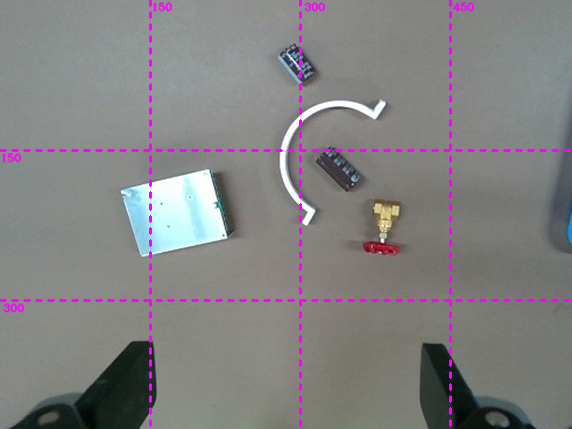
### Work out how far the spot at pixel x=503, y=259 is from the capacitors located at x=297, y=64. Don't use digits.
forty centimetres

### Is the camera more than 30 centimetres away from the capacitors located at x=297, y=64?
yes

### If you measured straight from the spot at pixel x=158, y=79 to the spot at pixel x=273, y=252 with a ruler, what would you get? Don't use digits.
twenty-nine centimetres

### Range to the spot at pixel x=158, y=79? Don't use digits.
sixty-three centimetres

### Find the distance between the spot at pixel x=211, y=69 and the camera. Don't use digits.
sixty-two centimetres

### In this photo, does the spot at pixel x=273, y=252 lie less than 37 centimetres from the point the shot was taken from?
no

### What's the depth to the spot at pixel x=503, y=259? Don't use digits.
sixty-three centimetres

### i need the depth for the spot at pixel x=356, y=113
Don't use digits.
sixty-one centimetres

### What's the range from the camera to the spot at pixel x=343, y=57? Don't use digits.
sixty centimetres

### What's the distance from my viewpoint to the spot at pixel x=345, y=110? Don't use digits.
sixty-one centimetres

